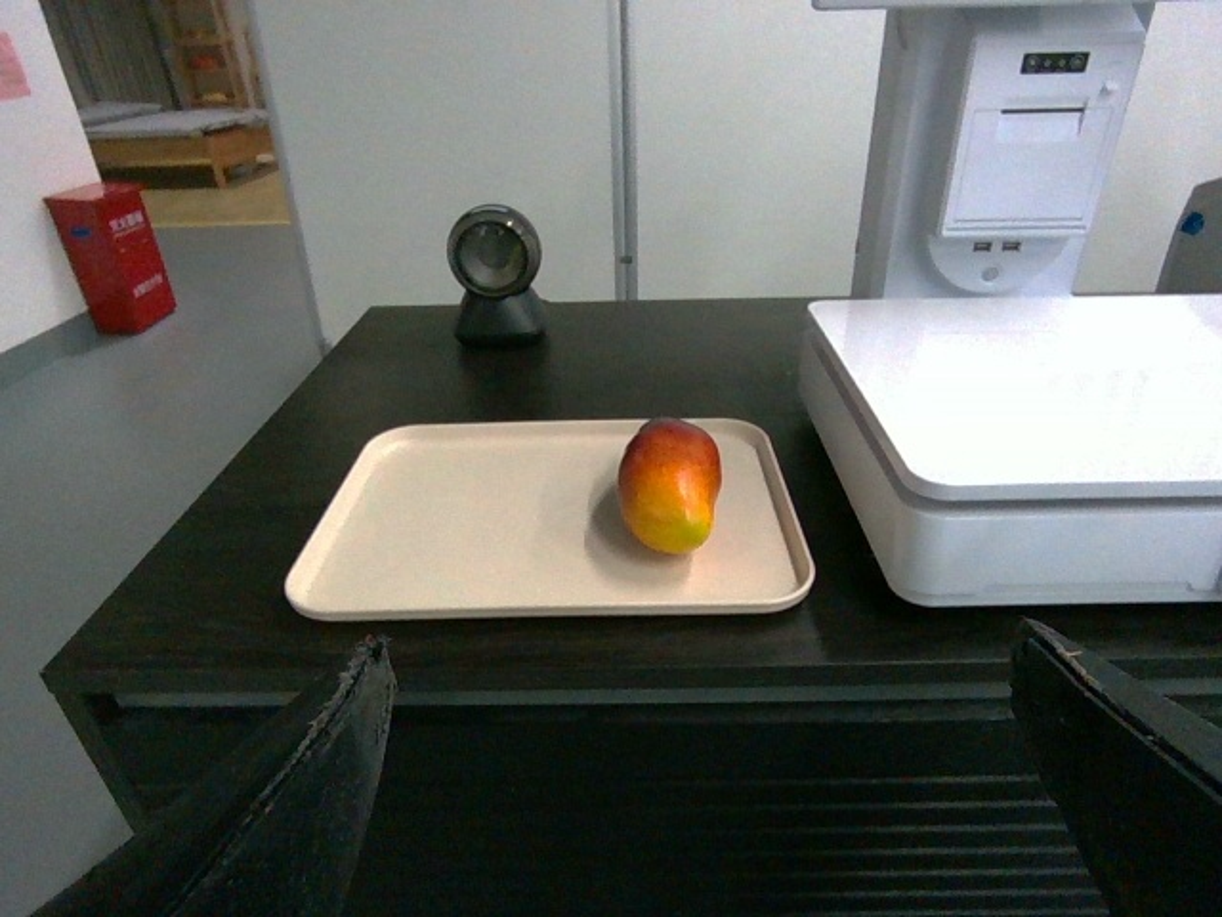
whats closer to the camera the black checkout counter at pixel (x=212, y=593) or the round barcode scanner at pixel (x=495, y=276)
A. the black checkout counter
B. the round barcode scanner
A
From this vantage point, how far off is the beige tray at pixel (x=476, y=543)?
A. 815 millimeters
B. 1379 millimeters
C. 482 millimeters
C
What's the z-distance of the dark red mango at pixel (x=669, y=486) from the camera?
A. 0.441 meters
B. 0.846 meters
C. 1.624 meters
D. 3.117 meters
A
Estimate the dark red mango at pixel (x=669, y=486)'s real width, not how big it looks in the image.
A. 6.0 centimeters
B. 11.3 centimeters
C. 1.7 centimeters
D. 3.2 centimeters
A
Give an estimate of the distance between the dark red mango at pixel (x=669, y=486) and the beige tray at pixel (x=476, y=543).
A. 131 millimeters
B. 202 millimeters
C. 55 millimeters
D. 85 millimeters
A
